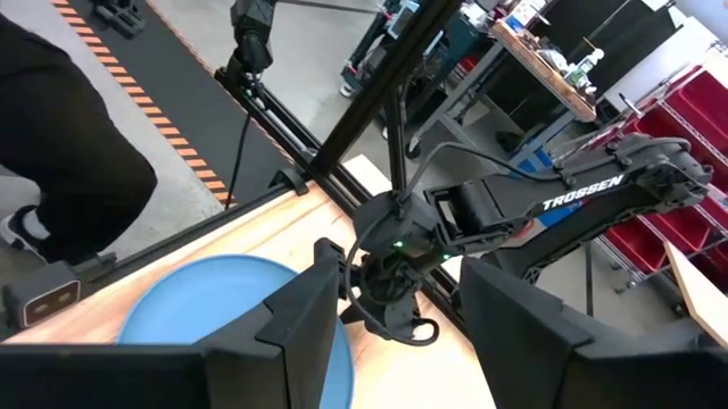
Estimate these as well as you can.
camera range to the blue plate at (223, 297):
0.4 m.
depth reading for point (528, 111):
2.8 m.
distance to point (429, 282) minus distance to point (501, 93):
-2.2 m.
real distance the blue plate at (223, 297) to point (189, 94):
1.6 m.
